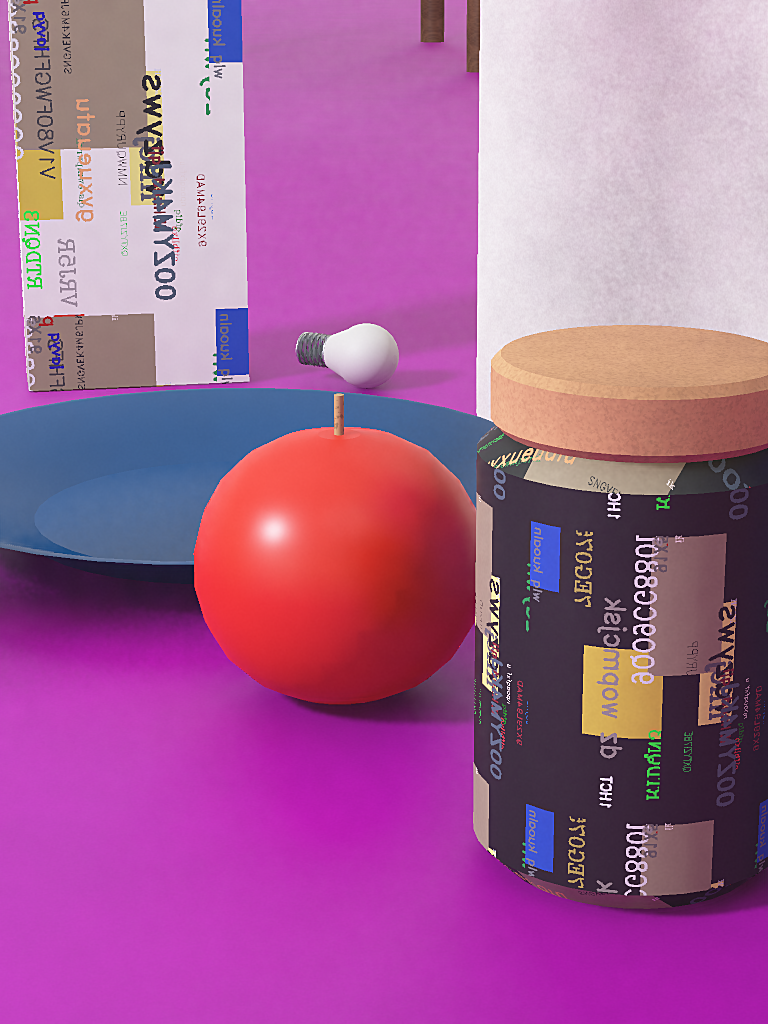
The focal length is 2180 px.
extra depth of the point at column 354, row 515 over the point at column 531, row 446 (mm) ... 91
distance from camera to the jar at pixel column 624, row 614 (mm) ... 426
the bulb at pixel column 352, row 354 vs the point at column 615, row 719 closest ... point at column 615, row 719
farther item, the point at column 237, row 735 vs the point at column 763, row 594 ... point at column 237, row 735
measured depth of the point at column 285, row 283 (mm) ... 1113
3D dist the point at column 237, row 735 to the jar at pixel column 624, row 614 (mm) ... 145
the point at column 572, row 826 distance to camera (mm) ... 442
